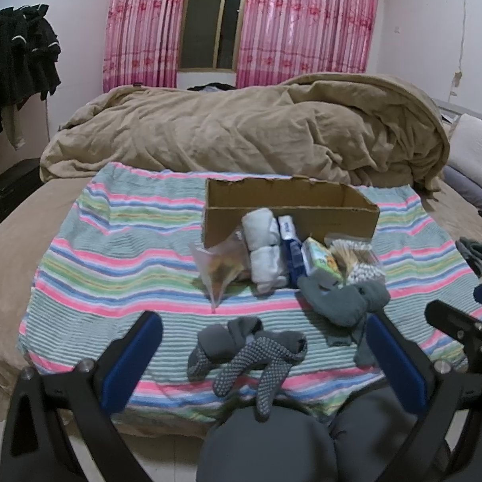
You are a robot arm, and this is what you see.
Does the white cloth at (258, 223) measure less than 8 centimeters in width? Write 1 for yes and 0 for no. 1
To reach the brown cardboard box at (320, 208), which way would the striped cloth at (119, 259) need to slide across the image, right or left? Right.
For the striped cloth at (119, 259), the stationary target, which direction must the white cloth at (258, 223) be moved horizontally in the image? Left.
